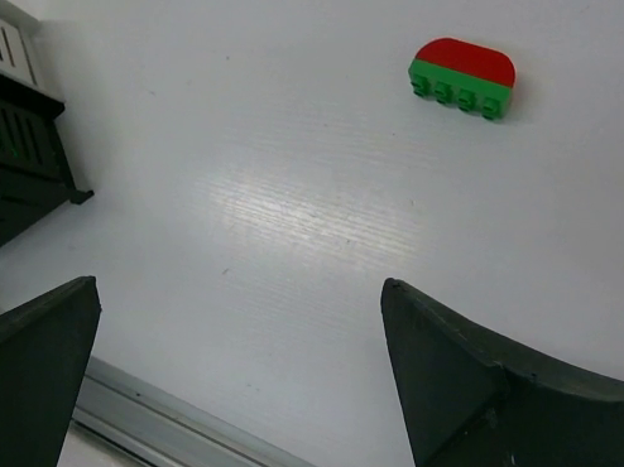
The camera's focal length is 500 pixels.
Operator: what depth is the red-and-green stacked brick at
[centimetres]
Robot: Roughly 30.7 cm.
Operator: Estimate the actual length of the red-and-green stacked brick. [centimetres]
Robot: Roughly 6.3 cm.
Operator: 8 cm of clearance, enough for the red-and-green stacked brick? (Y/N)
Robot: Y.
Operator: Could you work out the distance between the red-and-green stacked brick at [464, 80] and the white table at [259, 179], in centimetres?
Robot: Estimated: 16.2 cm.
